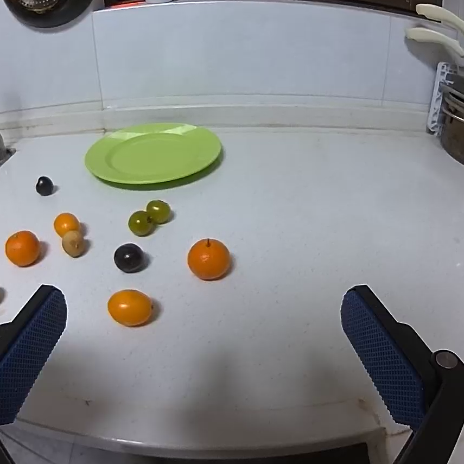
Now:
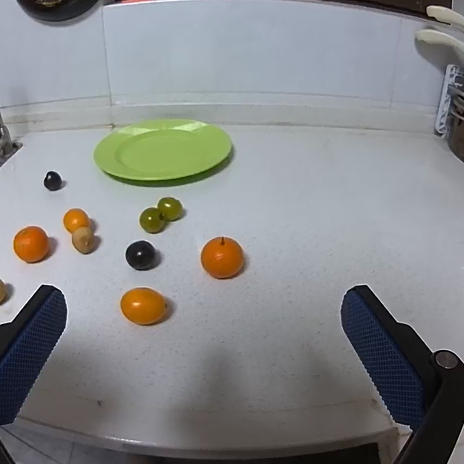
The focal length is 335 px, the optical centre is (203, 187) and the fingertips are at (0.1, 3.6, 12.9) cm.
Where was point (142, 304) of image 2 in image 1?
[129, 305]
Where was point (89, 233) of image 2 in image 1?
[79, 237]
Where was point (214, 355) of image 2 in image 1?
[201, 355]
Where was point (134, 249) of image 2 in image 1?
[123, 252]
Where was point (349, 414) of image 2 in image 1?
[339, 413]
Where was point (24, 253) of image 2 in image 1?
[15, 257]
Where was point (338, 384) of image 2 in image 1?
[327, 383]
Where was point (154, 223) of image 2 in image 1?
[142, 226]
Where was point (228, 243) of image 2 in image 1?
[214, 245]
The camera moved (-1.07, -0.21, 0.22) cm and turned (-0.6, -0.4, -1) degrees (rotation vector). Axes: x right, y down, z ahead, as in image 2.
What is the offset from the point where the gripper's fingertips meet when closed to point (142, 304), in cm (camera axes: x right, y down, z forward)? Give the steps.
Match in image 1: (129, 305)
Lens distortion: too large to triangulate
Estimated depth: about 25.5 cm
Right of the camera: about -4.9 cm
Down from the camera: about 9.4 cm
Offset = (right, down, depth) - fingertips = (-4.9, 9.4, 25.5) - (0.1, 3.6, 12.9) = (-5.0, 5.8, 12.6) cm
Would closing now pinch that exact spot? no
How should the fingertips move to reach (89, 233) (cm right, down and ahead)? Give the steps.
Match in image 1: (79, 237)
Lens distortion: small
Corrected for the turn = (79, 237) rotated by (0.6, 0.4, 1) degrees = (81, 231)
Shift in x = 81 - 89 = -8 px, too small to triangulate
Estimated depth: about 34.1 cm
Right of the camera: about -12.1 cm
Down from the camera: about 4.9 cm
Offset = (right, down, depth) - fingertips = (-12.1, 4.9, 34.1) - (0.1, 3.6, 12.9) = (-12.2, 1.3, 21.2) cm
Would closing now pinch that exact spot? no
